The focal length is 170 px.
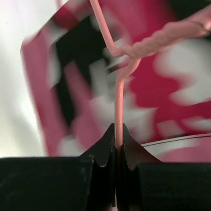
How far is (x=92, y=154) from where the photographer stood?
0.280ft

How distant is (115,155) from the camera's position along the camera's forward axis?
0.090 meters

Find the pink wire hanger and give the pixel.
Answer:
[118,101]

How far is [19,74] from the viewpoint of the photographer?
380 mm

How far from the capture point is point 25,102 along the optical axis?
38.4cm

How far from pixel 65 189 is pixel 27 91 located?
1.294 feet

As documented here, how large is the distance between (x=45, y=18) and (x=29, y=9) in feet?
0.115

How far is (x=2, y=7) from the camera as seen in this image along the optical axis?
36.5cm

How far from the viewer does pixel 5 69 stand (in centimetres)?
36.3

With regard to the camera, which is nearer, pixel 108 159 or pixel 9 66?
pixel 108 159

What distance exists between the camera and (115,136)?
111 mm

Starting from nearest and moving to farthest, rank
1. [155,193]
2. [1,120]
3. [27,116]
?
[155,193]
[1,120]
[27,116]

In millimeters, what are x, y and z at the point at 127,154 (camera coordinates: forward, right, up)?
(83, 11, -24)

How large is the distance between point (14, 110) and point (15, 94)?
0.034 m

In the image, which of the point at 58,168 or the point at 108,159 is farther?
the point at 108,159

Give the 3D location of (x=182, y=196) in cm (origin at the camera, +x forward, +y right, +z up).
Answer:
(2.9, 1.3, -1.6)

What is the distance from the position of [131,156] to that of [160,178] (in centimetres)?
4.9

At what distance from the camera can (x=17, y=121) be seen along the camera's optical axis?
1.226 ft
